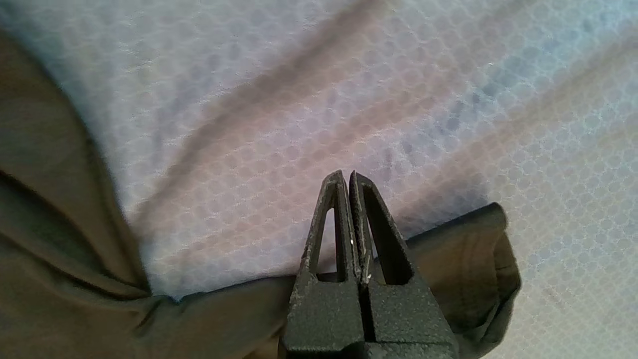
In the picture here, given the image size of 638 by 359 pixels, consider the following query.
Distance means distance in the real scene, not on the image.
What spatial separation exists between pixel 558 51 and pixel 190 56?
0.502ft

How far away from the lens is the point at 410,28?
0.423 feet

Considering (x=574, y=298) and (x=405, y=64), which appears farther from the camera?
(x=574, y=298)

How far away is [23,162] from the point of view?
118mm

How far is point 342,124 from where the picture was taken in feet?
0.471

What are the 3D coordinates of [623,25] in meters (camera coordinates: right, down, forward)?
(0.128, -0.065, 0.135)

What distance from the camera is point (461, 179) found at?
0.158m

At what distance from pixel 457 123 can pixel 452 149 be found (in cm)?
1.2

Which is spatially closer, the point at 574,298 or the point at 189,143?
the point at 189,143

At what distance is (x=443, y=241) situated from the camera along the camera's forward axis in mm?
154

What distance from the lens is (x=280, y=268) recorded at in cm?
16.5

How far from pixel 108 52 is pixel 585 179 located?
0.232 meters

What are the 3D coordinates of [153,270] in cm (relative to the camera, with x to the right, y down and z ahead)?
(-8.2, 4.5, 15.9)

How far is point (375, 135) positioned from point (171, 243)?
0.110m

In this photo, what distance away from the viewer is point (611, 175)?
173mm

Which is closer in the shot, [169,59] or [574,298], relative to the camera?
[169,59]

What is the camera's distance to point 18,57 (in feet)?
0.360

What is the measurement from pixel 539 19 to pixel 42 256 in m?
0.225

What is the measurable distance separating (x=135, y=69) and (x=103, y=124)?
2.6 centimetres

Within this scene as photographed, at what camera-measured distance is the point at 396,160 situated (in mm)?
149

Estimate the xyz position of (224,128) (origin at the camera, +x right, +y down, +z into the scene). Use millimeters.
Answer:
(-40, -22, 137)
